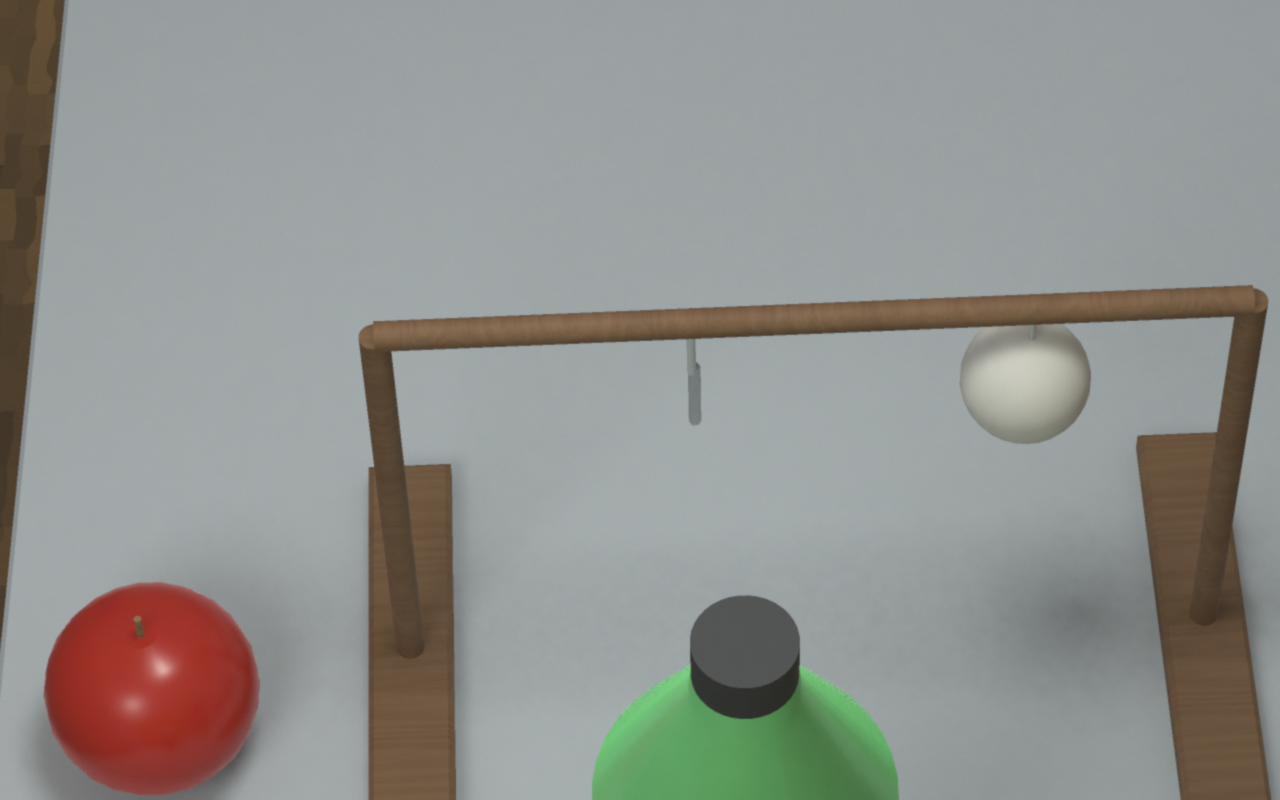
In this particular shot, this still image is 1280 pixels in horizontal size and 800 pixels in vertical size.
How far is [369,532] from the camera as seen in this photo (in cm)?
155.6

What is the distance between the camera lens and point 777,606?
1.175 meters

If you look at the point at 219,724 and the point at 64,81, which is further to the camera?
the point at 64,81

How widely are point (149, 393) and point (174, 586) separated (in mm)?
139

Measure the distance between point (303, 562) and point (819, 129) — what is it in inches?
10.91

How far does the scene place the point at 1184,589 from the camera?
1532 mm

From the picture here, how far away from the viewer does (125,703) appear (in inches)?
57.25

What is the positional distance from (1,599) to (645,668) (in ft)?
2.879

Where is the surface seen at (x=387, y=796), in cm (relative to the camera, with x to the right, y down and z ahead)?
(-8.7, 13.7, 148.9)

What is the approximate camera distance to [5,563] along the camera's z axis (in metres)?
2.350

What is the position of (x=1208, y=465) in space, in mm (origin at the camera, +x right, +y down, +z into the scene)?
(207, 24, 1563)

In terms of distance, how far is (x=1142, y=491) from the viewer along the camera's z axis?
1566 mm

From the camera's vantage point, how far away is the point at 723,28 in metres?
1.707

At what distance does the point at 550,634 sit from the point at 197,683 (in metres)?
0.144

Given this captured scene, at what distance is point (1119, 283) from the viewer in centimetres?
162.8

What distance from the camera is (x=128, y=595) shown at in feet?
4.848

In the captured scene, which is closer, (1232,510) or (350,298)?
(1232,510)

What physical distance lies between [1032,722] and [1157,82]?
30.0 centimetres

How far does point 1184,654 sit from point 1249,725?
0.118 feet

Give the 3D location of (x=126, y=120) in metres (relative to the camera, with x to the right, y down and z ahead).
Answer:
(-0.201, -0.109, 1.685)
